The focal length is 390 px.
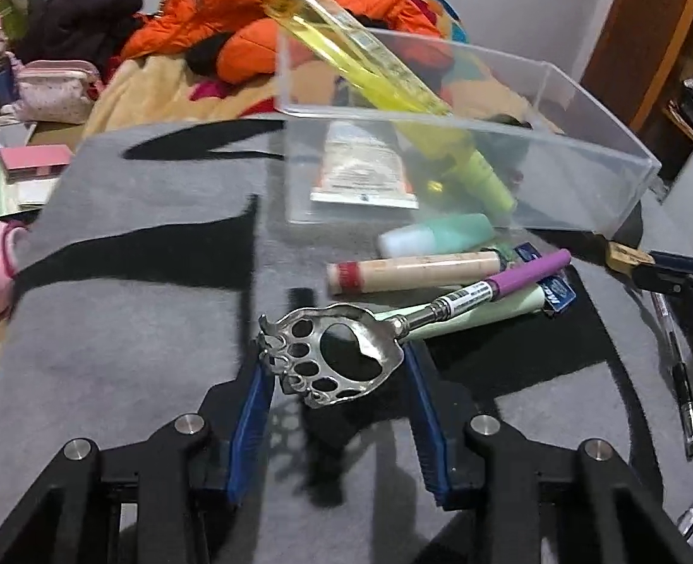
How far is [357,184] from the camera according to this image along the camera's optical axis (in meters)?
0.195

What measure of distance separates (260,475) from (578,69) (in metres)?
2.803

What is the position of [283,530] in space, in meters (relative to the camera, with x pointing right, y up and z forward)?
(-0.022, -0.091, 0.119)

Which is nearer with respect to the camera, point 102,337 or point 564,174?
point 102,337

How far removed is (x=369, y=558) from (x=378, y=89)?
244 millimetres

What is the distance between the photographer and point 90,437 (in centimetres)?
12.1

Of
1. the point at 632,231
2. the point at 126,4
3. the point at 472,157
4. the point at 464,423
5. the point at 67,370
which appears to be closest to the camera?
the point at 464,423

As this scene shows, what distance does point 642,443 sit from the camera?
155 millimetres

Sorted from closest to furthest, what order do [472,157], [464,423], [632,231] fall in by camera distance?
[464,423]
[472,157]
[632,231]

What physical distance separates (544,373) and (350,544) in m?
0.125

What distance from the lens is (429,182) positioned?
199 millimetres

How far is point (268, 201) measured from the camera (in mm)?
217

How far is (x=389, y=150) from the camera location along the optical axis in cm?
17.9

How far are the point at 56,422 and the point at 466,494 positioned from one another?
0.154 meters

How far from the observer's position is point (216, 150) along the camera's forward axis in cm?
24.6

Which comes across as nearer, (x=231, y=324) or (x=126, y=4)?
(x=231, y=324)

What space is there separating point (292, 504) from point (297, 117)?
0.155 metres

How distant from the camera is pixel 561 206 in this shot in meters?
0.228

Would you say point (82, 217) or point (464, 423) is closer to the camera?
point (464, 423)

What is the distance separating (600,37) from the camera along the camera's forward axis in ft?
5.501

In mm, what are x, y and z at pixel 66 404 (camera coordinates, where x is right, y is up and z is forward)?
(-116, -54, 126)

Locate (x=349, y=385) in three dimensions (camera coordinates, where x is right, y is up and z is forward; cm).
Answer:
(0.1, -3.1, 11.4)

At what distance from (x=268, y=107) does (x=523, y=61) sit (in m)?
0.287
